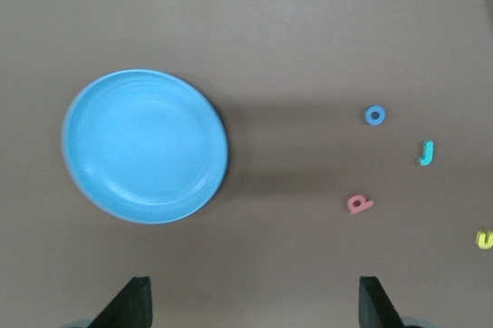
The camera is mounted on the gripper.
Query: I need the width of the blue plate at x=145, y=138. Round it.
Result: Around 8in, I'd say.
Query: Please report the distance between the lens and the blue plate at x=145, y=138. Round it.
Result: Roughly 18in from the viewpoint.
